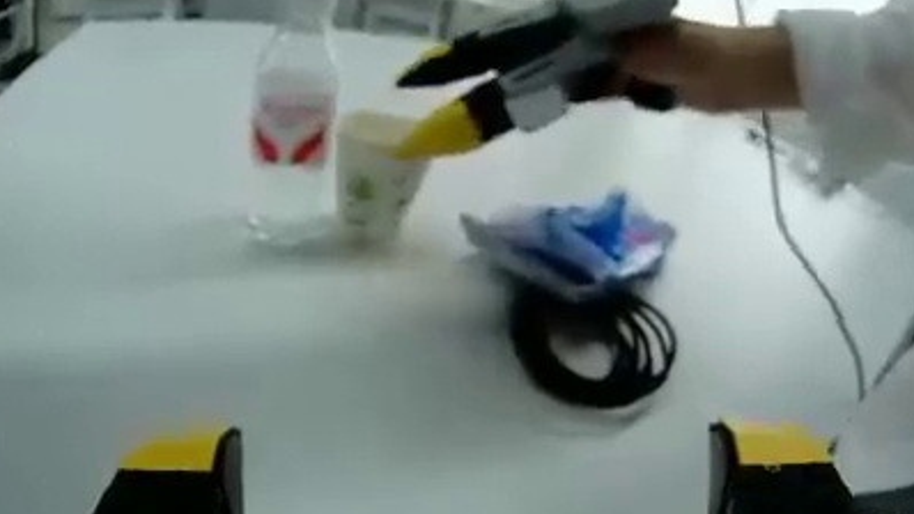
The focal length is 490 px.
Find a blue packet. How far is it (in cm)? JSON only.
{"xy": [579, 255], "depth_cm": 30.8}
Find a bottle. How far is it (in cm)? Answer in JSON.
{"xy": [292, 106], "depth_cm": 27.5}
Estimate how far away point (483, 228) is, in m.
0.339
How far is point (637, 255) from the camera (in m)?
0.358
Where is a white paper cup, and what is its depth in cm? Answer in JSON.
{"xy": [380, 182], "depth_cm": 32.9}
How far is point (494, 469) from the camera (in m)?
0.218
